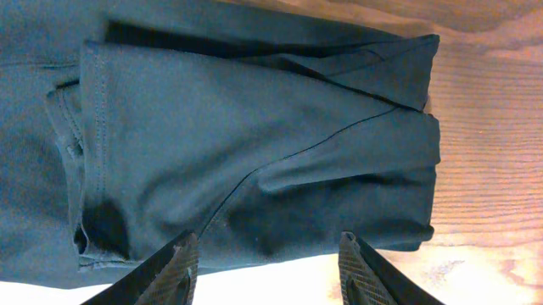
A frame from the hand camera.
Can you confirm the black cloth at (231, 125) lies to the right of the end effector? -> no
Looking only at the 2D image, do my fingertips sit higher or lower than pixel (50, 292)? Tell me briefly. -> The fingertips are higher in the 2D image.
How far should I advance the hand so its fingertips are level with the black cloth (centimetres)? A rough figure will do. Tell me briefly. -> About 10 cm along the axis.
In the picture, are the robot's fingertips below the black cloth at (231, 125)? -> Yes.
